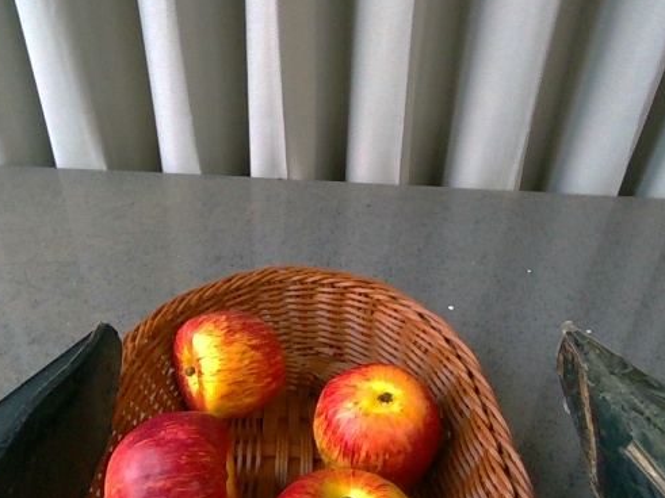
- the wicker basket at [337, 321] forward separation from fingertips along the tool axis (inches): 9.2
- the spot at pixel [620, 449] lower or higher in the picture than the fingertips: lower
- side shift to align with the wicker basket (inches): right 1.2
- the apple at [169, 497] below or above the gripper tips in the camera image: below
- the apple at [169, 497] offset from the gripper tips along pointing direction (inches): 2.7
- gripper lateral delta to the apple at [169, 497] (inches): left 2.3
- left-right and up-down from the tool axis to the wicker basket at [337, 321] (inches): right 1.2, then down 7.3
